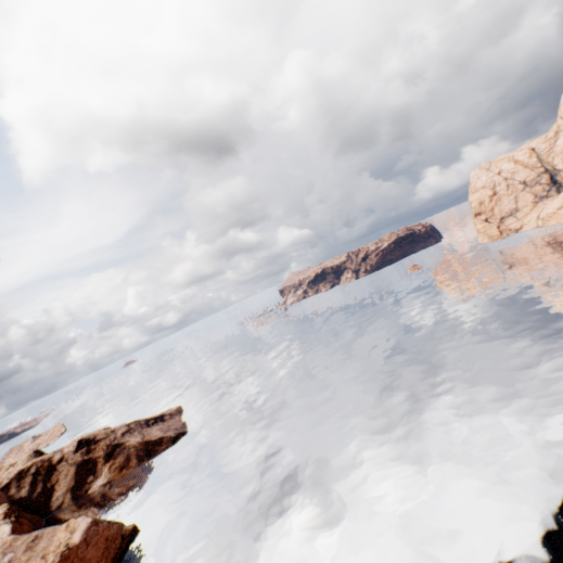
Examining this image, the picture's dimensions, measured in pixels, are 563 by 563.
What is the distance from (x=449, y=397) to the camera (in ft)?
157

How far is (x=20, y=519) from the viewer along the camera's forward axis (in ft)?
189

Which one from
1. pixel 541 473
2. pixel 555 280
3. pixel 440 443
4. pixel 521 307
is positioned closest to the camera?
pixel 541 473

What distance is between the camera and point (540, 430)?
35843mm

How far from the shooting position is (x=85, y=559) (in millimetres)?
38402

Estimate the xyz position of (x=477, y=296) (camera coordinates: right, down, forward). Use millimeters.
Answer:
(44292, 3514, 80733)

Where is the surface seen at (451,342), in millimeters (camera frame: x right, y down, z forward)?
(30309, 10927, 63805)

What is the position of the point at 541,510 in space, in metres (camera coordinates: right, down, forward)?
(20.00, 17.67, 28.20)

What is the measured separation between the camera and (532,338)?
53.1m

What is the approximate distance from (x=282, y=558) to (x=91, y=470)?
2163 inches

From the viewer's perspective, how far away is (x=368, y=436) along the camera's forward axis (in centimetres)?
4718

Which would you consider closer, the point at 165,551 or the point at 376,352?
the point at 165,551

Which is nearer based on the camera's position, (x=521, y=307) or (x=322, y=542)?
(x=322, y=542)

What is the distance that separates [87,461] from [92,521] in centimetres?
3615

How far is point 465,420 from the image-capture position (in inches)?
1654

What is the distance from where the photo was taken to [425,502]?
33.4 m

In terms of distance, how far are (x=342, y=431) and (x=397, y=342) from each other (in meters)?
30.1

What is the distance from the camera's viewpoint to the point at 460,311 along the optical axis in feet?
251

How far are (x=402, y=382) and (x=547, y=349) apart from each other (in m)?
19.8

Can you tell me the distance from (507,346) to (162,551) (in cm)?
5476

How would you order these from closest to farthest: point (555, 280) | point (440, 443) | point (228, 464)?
point (440, 443), point (228, 464), point (555, 280)

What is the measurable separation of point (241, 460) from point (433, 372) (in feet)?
109

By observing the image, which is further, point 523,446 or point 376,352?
point 376,352
